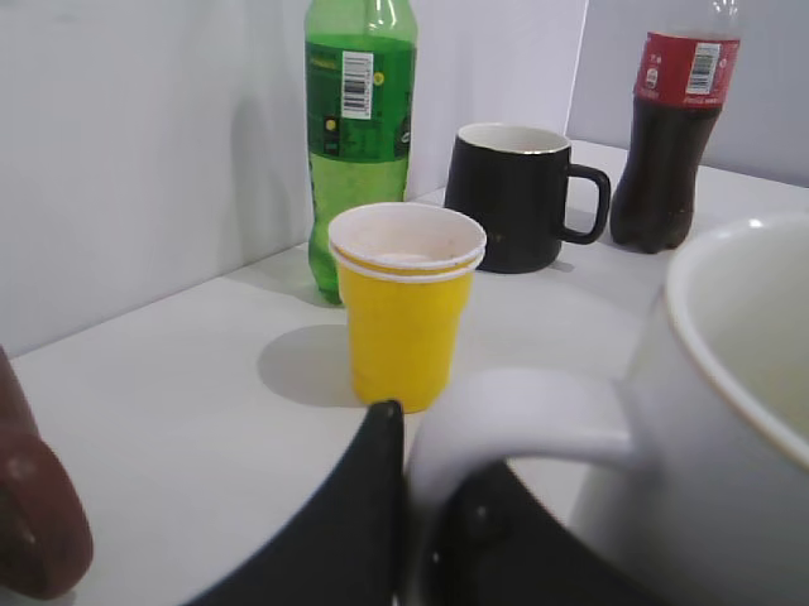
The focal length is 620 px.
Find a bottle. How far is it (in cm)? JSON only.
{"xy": [360, 41], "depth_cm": 31.4}
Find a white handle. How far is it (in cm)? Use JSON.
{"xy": [498, 415], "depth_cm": 8.1}
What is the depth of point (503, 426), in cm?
8.0
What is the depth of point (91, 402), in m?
0.291
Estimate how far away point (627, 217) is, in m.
0.484
